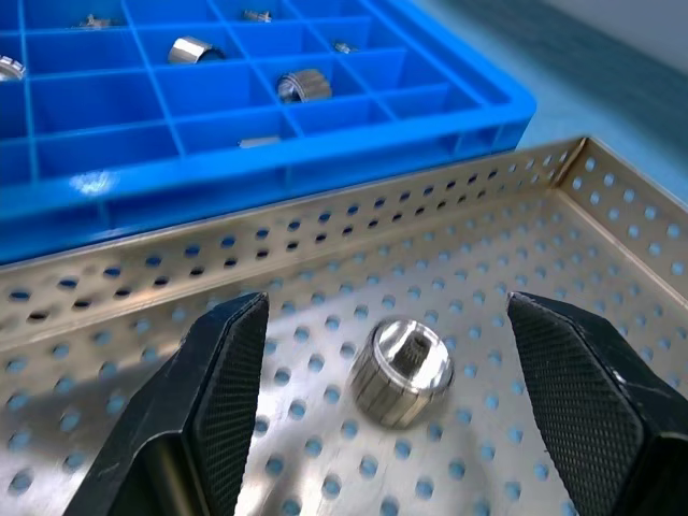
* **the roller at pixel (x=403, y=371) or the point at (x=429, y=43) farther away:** The point at (x=429, y=43).
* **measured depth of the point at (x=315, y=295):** 7.4 in.
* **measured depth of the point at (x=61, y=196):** 5.3 in.
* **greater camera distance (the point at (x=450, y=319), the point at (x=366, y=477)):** The point at (x=450, y=319).
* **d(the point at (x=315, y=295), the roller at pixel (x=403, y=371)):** 2.3 in.
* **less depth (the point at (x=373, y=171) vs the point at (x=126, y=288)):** The point at (x=126, y=288).
